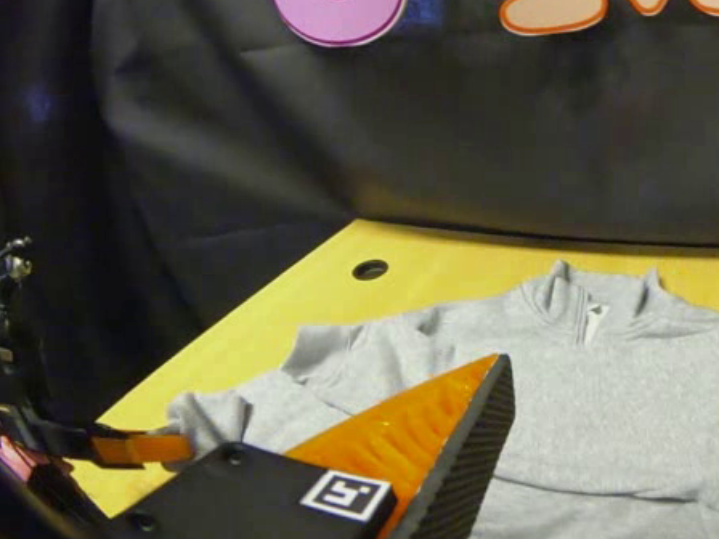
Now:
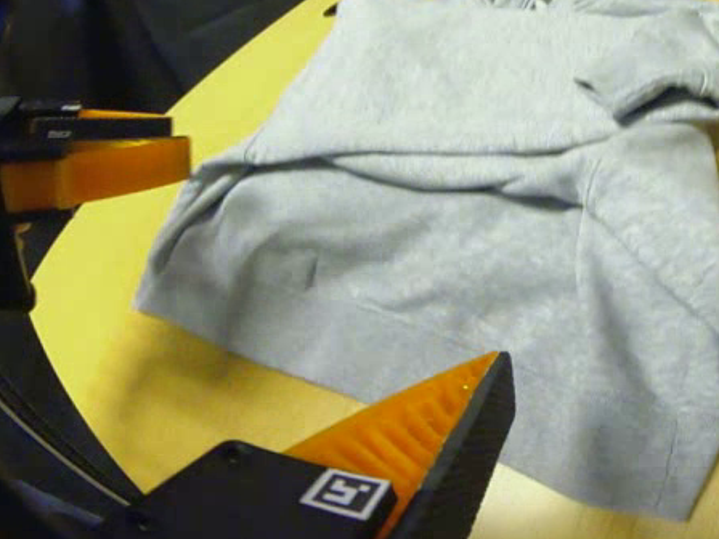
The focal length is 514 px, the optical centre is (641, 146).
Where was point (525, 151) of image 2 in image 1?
[650, 470]
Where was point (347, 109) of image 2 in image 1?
hidden
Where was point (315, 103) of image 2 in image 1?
hidden
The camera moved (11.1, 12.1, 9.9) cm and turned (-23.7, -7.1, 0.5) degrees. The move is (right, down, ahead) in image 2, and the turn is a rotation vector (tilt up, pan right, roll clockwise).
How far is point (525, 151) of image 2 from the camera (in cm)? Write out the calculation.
Same point in image 1: (650, 470)
Lens distortion: too large to triangulate
Estimated depth ≈ 27.5 cm
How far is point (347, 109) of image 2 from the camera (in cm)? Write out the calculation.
Same point in image 1: hidden, so can't triangulate
Estimated depth ≈ 31.6 cm
